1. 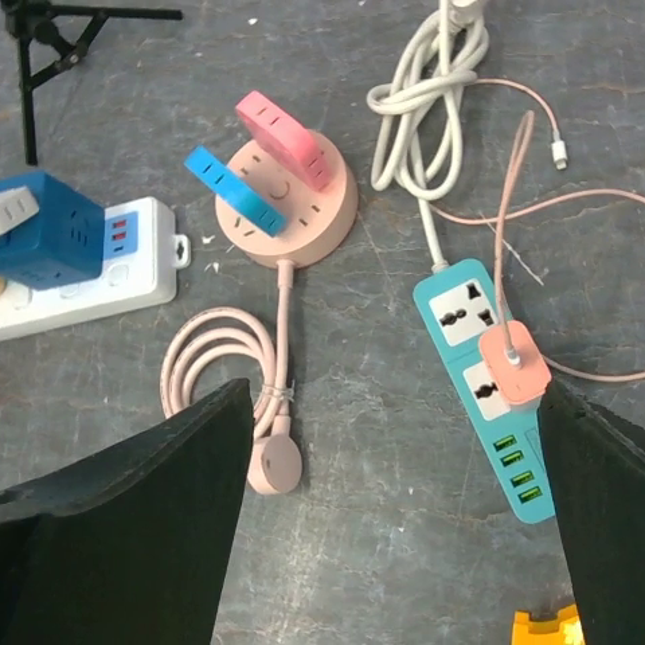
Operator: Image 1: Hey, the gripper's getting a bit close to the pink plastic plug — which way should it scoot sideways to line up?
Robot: right
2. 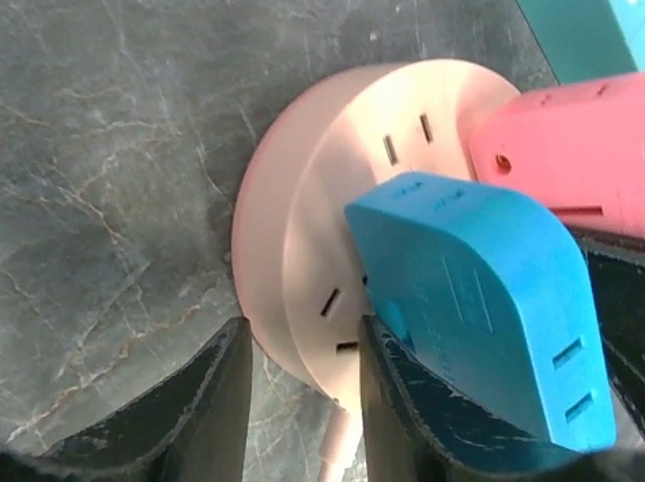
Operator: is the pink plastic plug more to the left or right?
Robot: right
